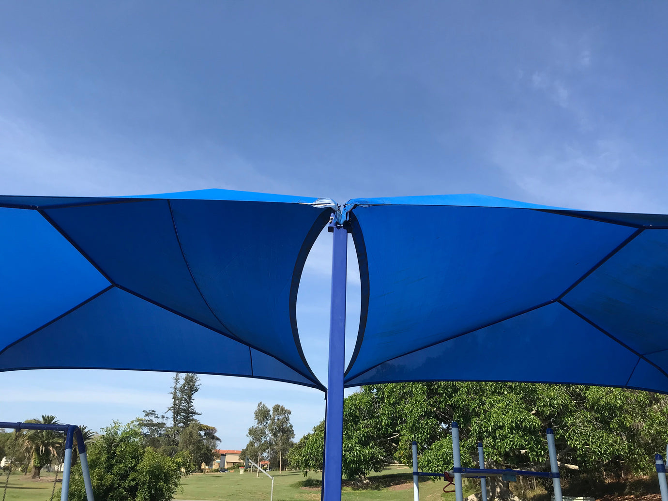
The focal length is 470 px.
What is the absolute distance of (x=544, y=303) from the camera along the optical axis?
4.85 metres

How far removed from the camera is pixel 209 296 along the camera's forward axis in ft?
14.0

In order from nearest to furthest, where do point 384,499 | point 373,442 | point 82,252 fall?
1. point 82,252
2. point 373,442
3. point 384,499

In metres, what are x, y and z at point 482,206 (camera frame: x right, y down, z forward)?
(0.94, -0.28, 2.95)

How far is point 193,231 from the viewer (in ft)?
11.4

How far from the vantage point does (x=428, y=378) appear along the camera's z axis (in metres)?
5.80

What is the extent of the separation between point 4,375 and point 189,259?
3.64 meters

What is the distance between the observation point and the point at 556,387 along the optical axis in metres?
14.8

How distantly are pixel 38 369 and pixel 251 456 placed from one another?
2316 inches

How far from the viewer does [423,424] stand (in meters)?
16.3

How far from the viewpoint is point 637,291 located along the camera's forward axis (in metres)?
4.02

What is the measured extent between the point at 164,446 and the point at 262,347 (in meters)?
61.4

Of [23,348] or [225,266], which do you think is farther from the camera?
[23,348]

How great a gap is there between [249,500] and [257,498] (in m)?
0.97

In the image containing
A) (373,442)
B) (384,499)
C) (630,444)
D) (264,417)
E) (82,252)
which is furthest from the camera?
(264,417)

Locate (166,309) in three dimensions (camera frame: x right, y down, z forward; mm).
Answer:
(-1836, 643, 5129)

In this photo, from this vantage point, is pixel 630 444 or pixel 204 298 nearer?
pixel 204 298

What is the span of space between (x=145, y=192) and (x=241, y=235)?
0.74 m

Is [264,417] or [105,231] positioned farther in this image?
[264,417]

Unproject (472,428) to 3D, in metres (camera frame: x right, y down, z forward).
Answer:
(4.29, 5.49, 14.44)

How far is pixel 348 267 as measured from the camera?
355cm

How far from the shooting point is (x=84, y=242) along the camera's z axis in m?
3.89

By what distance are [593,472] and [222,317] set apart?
1745 centimetres
